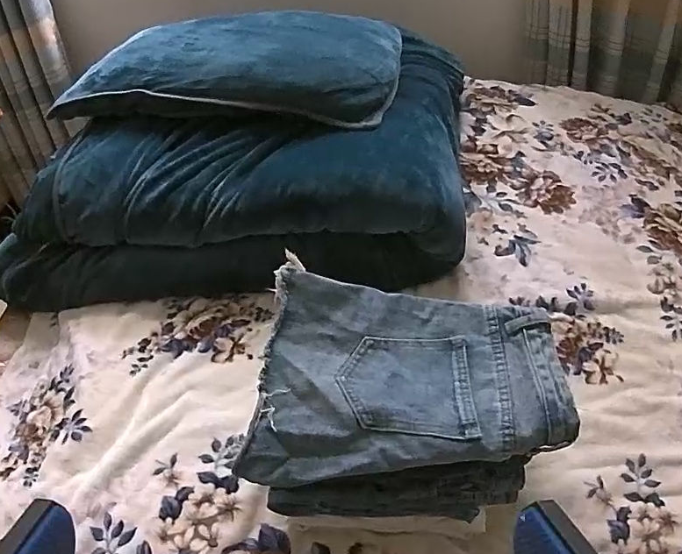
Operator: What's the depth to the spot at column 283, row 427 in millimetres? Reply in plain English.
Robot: Roughly 520 mm from the viewpoint.
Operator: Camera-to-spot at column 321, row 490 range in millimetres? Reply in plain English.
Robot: The camera is 567 mm from the spot at column 321, row 490.
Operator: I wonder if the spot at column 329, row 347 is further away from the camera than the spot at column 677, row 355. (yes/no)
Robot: no
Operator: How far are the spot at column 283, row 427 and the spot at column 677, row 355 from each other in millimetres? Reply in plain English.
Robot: It comes to 689 mm.
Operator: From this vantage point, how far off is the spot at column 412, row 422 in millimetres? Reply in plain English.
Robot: About 506 mm from the camera.
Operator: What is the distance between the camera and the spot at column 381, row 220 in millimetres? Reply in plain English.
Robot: Close to 842 mm.
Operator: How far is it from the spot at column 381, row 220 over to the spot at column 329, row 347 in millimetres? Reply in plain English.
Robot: Estimated: 321 mm.
